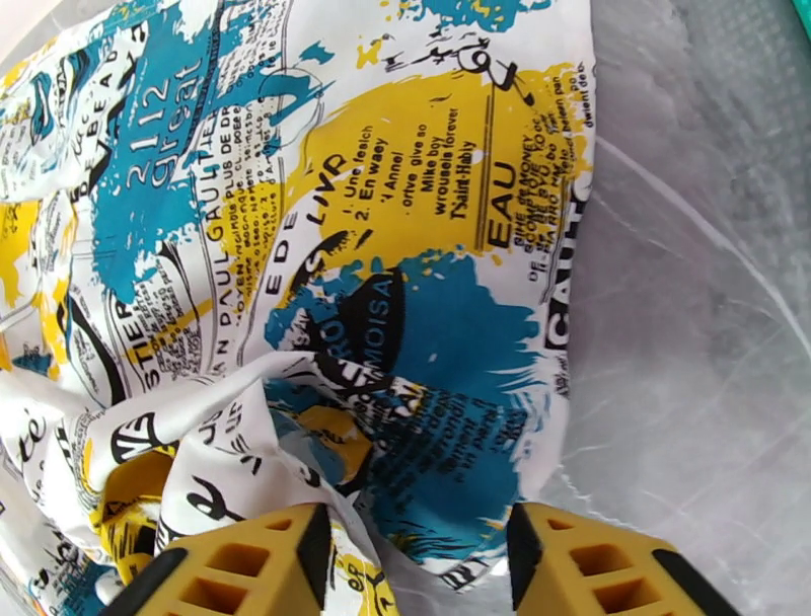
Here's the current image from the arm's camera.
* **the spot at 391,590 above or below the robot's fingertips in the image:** below
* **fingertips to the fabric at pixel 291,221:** 109 mm
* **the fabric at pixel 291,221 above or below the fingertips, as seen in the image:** above
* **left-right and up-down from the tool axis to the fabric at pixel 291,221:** left: 47 mm, up: 46 mm
